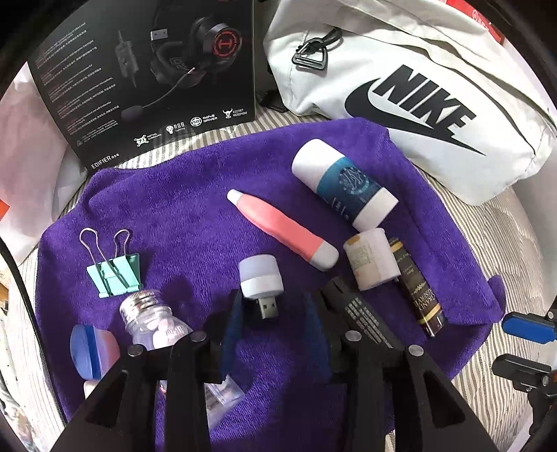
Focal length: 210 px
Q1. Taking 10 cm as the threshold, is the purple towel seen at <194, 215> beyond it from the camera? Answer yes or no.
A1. Yes

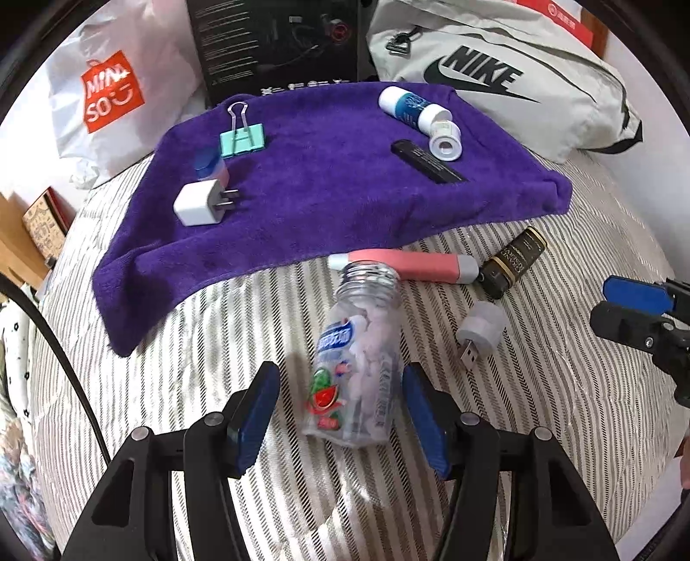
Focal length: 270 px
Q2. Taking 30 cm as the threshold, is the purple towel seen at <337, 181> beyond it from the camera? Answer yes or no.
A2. No

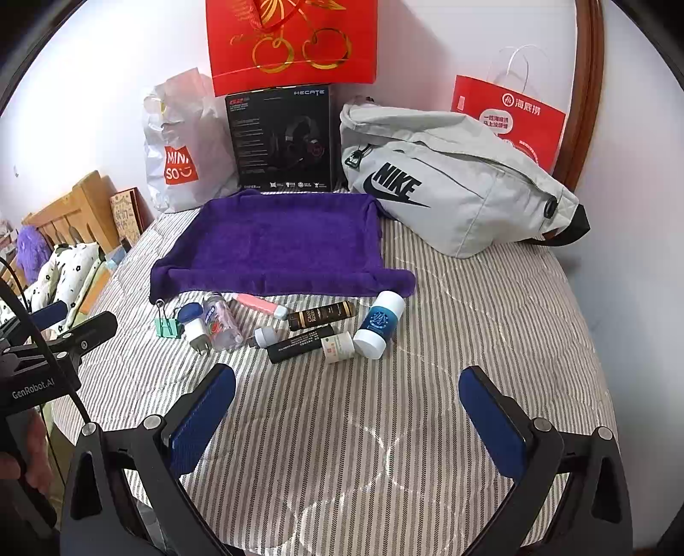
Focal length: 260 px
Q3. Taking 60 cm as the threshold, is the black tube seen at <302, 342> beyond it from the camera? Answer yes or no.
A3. No

